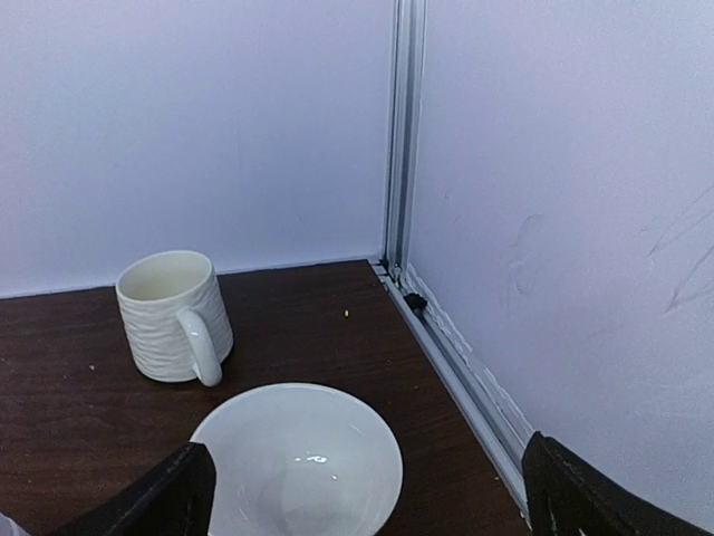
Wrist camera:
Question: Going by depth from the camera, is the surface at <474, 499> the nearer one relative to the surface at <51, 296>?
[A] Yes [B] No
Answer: [A] Yes

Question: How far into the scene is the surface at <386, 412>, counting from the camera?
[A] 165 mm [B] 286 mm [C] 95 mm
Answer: [B] 286 mm

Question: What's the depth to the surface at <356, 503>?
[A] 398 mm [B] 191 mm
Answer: [B] 191 mm

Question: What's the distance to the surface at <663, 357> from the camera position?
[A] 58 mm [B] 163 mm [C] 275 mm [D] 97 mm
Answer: [B] 163 mm

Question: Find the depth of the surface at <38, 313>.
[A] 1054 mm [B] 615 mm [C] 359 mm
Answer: [C] 359 mm

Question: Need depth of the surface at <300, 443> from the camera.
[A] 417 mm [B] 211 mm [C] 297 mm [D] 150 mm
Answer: [B] 211 mm

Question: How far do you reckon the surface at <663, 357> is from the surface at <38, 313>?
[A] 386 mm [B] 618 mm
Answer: [B] 618 mm

